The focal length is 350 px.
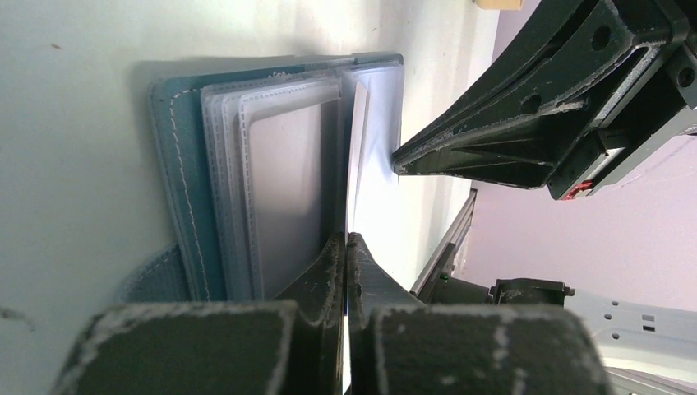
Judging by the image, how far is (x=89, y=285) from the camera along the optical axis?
0.075 m

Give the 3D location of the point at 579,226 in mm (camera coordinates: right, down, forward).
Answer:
(409, 50, 627)

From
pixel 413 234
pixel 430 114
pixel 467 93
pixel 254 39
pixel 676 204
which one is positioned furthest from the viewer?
pixel 676 204

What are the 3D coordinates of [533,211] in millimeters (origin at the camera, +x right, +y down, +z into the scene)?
(342, 24, 656)

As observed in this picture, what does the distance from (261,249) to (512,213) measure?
0.660m

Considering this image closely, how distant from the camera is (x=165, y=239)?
0.090 m

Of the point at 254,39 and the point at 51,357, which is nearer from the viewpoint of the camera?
the point at 51,357

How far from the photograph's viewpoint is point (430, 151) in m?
0.184

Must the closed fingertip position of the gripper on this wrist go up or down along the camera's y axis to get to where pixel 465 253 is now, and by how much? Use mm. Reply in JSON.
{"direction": "down", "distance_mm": 92}

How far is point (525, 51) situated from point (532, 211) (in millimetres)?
580

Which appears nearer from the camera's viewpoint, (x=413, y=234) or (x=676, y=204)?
(x=413, y=234)

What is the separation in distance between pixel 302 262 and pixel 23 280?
0.080m

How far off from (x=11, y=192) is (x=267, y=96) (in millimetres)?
56

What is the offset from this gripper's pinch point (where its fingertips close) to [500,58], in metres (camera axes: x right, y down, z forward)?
(0.070, -0.082, 0.011)

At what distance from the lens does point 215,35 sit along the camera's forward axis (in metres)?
0.092

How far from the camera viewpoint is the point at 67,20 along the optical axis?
6.3 centimetres

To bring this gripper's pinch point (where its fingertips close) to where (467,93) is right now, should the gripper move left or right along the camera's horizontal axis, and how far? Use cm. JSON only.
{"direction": "right", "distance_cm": 5.8}

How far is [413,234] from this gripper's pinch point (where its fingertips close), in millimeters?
185

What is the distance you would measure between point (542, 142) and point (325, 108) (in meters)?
0.117

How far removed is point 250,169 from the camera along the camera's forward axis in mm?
96

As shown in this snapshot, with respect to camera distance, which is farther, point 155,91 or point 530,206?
point 530,206

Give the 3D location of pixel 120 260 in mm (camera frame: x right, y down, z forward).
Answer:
(-53, 14, 80)

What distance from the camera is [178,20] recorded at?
82 millimetres

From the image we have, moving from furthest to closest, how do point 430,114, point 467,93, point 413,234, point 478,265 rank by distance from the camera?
point 478,265 → point 413,234 → point 430,114 → point 467,93

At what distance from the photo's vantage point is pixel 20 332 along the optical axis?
6.6cm

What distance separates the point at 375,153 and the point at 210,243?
10.3cm

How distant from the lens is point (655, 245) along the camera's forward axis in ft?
1.906
